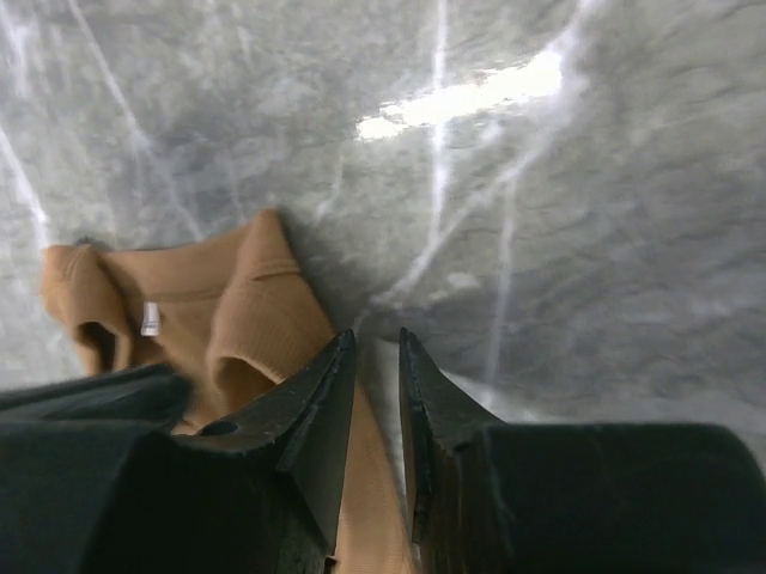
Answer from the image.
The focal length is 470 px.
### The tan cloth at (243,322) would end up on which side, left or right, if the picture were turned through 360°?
Left.

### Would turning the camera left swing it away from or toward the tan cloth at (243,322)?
Toward.

